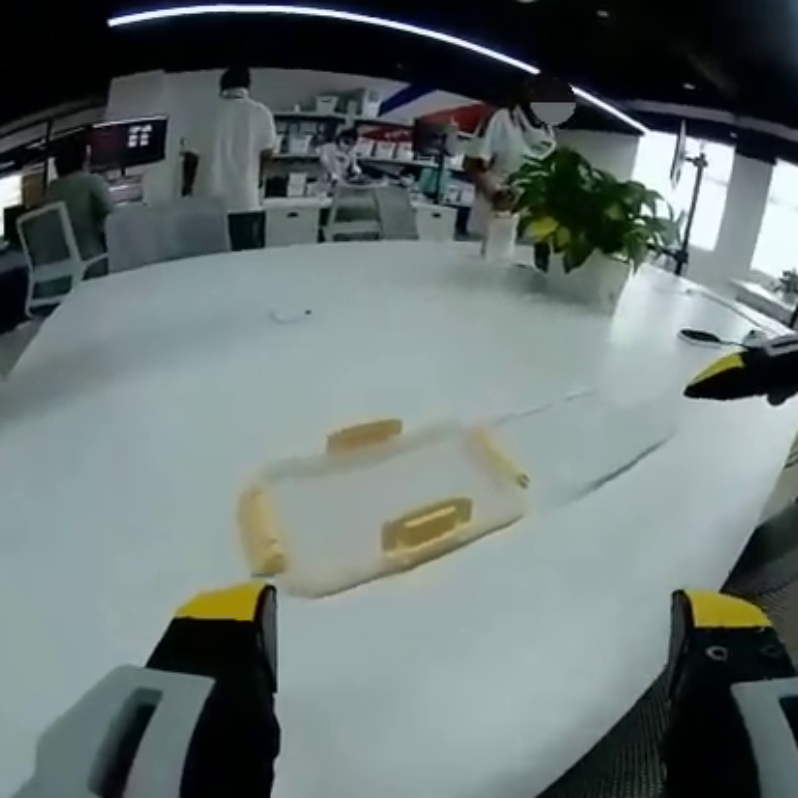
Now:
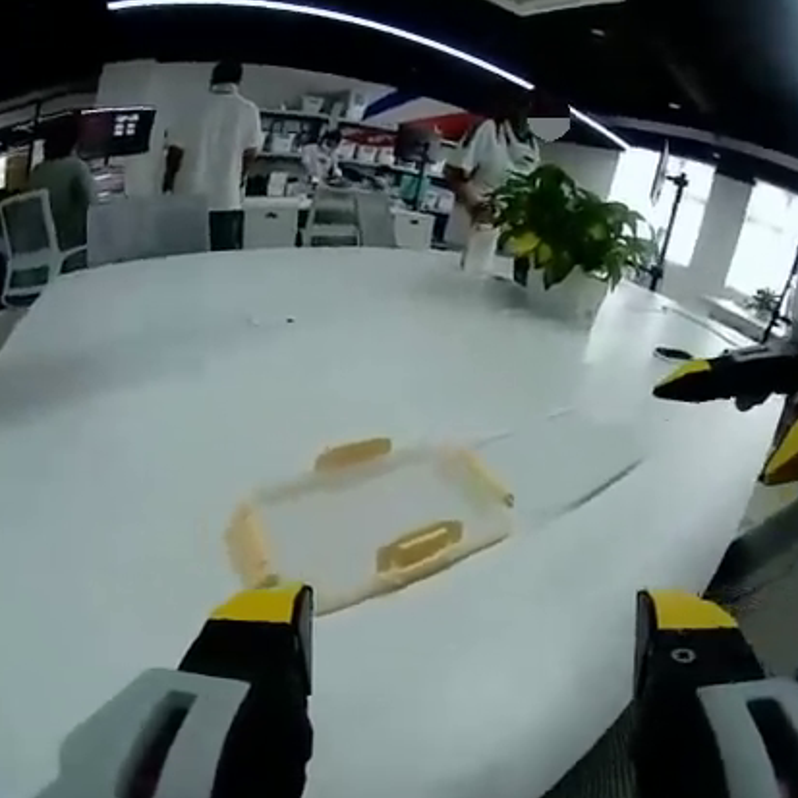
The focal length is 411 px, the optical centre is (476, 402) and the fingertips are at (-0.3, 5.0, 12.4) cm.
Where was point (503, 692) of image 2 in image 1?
[515, 678]
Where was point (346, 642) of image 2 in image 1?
[353, 623]
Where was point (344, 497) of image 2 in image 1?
[355, 476]
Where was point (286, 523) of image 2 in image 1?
[296, 502]
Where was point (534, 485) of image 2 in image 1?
[552, 465]
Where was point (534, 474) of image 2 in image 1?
[551, 453]
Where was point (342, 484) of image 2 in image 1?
[353, 464]
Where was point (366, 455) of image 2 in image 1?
[377, 436]
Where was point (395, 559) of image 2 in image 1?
[401, 538]
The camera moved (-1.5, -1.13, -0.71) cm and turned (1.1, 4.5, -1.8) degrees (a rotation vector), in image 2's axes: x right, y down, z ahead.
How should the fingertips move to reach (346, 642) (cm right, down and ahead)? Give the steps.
Same point in image 1: (353, 623)
Lens distortion: noticeable, but triangulation still works here
With the camera's turn undone = (353, 623) rotated by (-1.1, -4.5, 1.8) degrees = (308, 635)
Shift in x = 308 - 346 = -38 px
Pixels from centre = 308 - 476 = -168 px
Depth = (focal length * move right - pixels from centre * move ahead) / shift = (411 * (-1.5) - (-168) * (-0.71)) / (-38) = (-616.5 - 119.28) / (-38) = -735.78 / (-38) = 19.4 cm
Right of the camera: about -7.3 cm
Down from the camera: about 13.5 cm
From the fingertips = (right, down, depth) - fingertips = (-7.3, 13.5, 19.4) - (-0.3, 5.0, 12.4) = (-7.0, 8.5, 7.0) cm
Between the fingers? no
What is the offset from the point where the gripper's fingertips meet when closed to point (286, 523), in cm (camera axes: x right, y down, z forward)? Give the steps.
Same point in image 1: (296, 502)
Lens distortion: too large to triangulate
Depth: about 25.1 cm
Right of the camera: about -13.0 cm
Down from the camera: about 8.2 cm
From the fingertips = (right, down, depth) - fingertips = (-13.0, 8.2, 25.1) - (-0.3, 5.0, 12.4) = (-12.7, 3.2, 12.7) cm
Between the fingers? no
